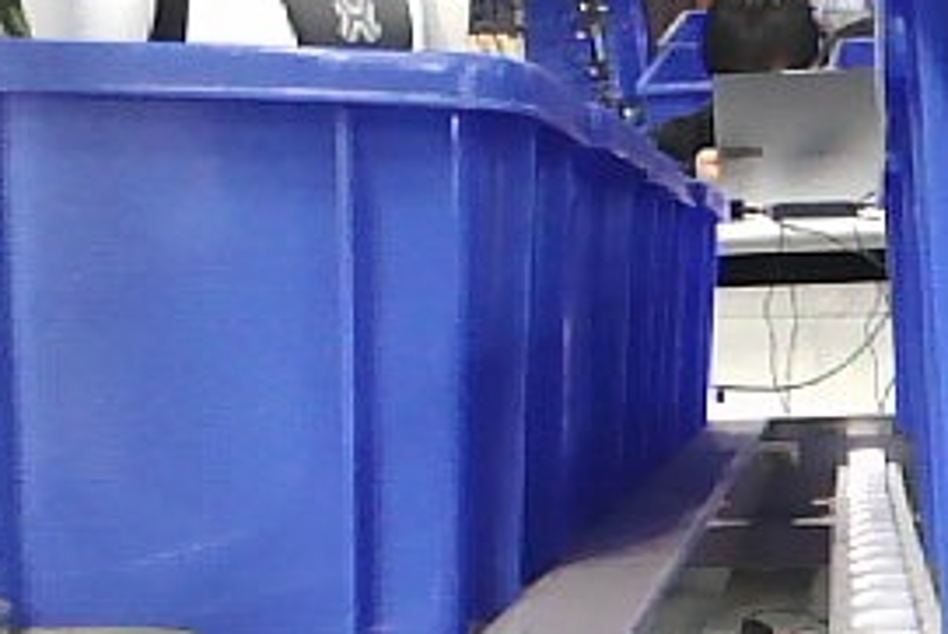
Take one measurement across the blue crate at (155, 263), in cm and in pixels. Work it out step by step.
Actual size ≈ 15.6 cm
Edges: (146, 620), (161, 46)
Size in the image = sqrt((161 - 146)^2 + (620 - 46)^2) = 574 px
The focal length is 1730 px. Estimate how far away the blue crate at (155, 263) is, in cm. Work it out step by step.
Depth = focal length * actual size / size in the image = 1730 * 15.6 / 574 = 47.0 cm
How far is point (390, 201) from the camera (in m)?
0.470
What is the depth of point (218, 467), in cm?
47.5
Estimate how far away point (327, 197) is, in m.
0.465
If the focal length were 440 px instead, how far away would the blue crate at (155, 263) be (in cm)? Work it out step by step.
Depth = focal length * actual size / size in the image = 440 * 15.6 / 574 = 12.0 cm
